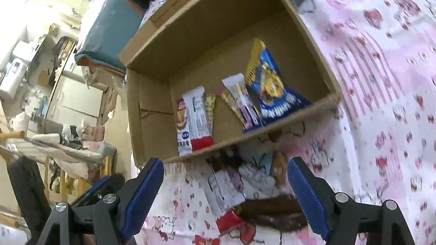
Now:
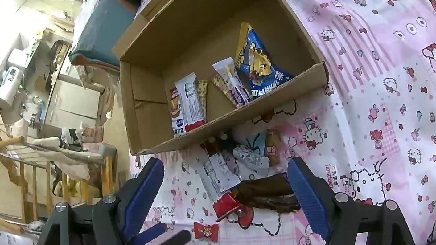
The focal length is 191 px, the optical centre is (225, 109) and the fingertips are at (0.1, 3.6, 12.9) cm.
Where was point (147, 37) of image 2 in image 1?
[156, 46]
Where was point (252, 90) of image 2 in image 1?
[262, 110]
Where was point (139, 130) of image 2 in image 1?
[144, 140]
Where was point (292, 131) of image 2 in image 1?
[299, 153]
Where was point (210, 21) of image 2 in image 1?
[221, 34]
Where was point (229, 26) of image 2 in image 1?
[240, 40]
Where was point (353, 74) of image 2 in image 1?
[363, 99]
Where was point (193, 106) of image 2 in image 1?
[200, 120]
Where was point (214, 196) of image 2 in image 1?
[217, 211]
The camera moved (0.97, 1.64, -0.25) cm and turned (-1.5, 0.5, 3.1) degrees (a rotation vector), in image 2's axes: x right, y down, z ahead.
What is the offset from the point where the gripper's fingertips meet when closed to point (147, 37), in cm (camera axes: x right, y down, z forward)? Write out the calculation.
In image 1: (156, 46)
Lens distortion: too large to triangulate
Estimated depth ~ 28.2 cm
Right of the camera ~ -12.9 cm
Down from the camera ~ -12.1 cm
From the fingertips = (right, down, depth) - fingertips = (-12.9, -12.1, 28.2) - (0.1, 3.6, 12.9) = (-13.0, -15.7, 15.3) cm
Would the fingertips close on that exact spot? no
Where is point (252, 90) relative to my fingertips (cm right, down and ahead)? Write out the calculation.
In image 1: (262, 110)
Lens distortion: small
Without the rotation = (262, 110) rotated by (1.5, -0.5, -3.1) degrees = (260, 103)
Parallax in y = 103 - 90 = 13 px
Pixels from centre = 103 - 109 = -6 px
Depth = (focal length * move down - pixels from centre * move ahead) / parallax = (191 * 1.64 - (-6) * (-0.25)) / 13 = (313.24 - 1.5) / 13 = 311.74 / 13 = 24.0 cm
Right of the camera = (x - centre x) * depth / focal length = (252 - 225) * 24.0 / 191 = 3.4 cm
Down from the camera = (y - centre y) * depth / focal length = (90 - 109) * 24.0 / 191 = -2.4 cm
From the fingertips = (right, down, depth) - fingertips = (3.4, -2.4, 24.0) - (0.1, 3.6, 12.9) = (3.3, -6.0, 11.1) cm
Would the fingertips close on that exact spot? no
